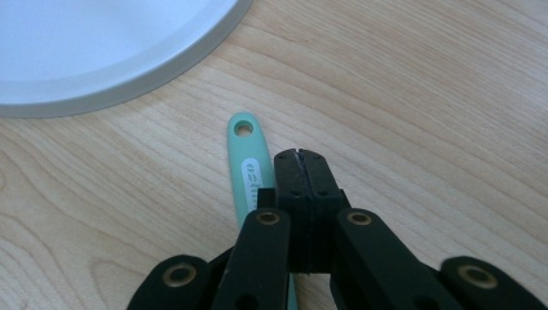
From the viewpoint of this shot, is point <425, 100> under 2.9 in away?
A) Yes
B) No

B

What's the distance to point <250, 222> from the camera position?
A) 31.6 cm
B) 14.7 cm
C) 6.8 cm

C

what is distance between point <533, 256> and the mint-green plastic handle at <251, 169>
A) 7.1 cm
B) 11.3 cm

B

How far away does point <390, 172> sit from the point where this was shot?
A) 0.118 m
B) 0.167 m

A

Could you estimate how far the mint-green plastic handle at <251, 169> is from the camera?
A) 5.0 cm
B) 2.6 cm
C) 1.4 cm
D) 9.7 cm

D

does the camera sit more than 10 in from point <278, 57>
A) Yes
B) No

B

